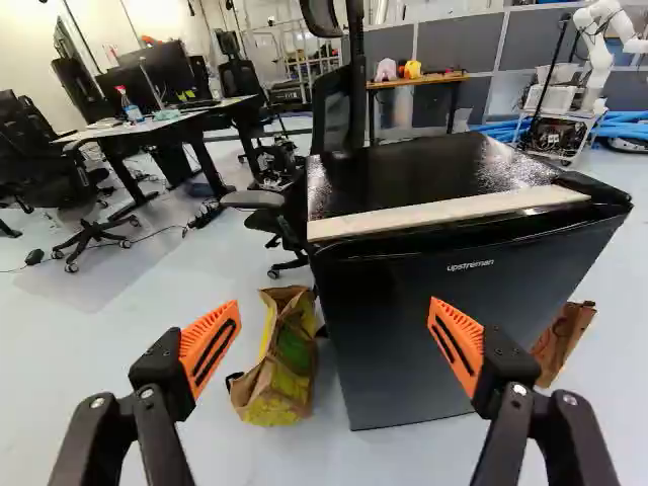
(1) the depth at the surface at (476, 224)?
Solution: 325 millimetres
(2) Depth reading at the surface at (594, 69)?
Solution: 1764 millimetres
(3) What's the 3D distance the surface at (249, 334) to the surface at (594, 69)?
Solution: 3115 millimetres
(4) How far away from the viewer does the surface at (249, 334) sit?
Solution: 1137 millimetres
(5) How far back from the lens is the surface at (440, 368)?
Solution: 559 millimetres
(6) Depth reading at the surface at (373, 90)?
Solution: 2617 millimetres
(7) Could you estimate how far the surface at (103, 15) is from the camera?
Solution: 4049 millimetres
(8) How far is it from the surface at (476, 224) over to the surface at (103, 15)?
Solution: 7195 millimetres
